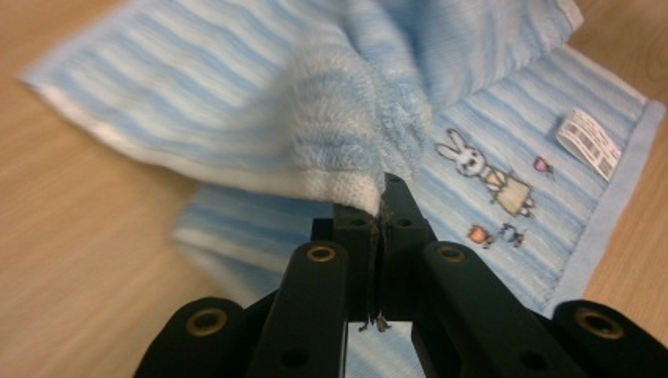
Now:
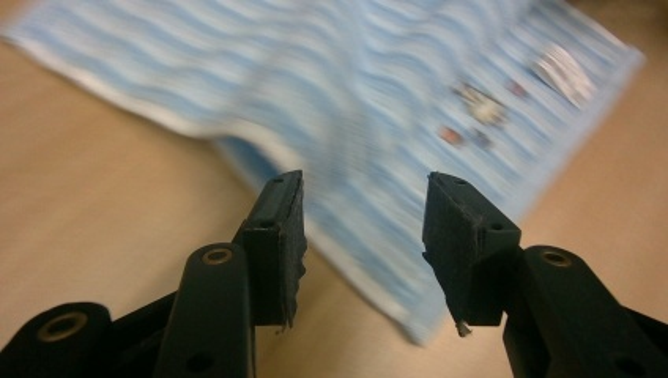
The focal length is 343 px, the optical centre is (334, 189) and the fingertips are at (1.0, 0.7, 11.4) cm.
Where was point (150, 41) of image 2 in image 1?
[178, 93]
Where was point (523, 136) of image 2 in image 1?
[555, 223]
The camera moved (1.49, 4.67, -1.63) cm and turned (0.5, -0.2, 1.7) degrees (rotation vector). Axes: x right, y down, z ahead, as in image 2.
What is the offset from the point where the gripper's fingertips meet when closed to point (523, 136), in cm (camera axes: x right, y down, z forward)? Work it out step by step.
Match in image 1: (555, 223)
Lens distortion: small
Without the rotation = (555, 223) rotated by (-0.5, 0.2, -1.7) degrees = (558, 219)
Disparity in y = 219 - 136 = 83 px
Pixels from centre = 219 - 189 = 30 px
Depth = (focal length * move down - pixels from centre * move ahead) / disparity = (343 * 4.67 - 30 * (-1.63)) / 83 = (1601.81 - (-48.9)) / 83 = 1650.71 / 83 = 19.9 cm
Right of the camera = (x - centre x) * depth / focal length = (523 - 334) * 19.9 / 343 = 11.0 cm
Down from the camera = (y - centre y) * depth / focal length = (136 - 189) * 19.9 / 343 = -3.1 cm
Offset = (right, down, depth) - fingertips = (11.0, -3.1, 19.9) - (1.0, 0.7, 11.4) = (10.0, -3.8, 8.5) cm
Would the fingertips close on that exact spot? no
